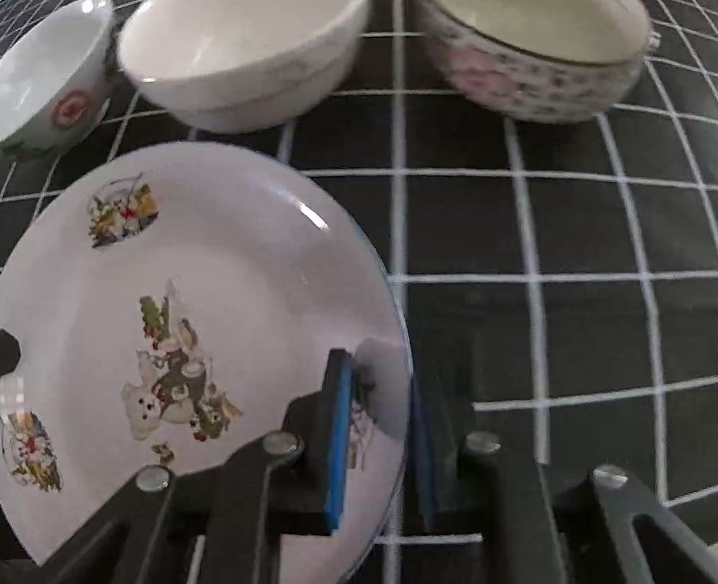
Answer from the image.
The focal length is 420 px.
Operator: Find a checked tablecloth and give the pixel.
Robot: (x=618, y=225)
Operator: What's the camera depth reading for the spot at pixel (x=296, y=356) in cm?
Robot: 13.9 cm
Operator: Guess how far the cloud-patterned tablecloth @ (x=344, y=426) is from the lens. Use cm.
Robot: I don't see the cloud-patterned tablecloth anywhere in the frame.
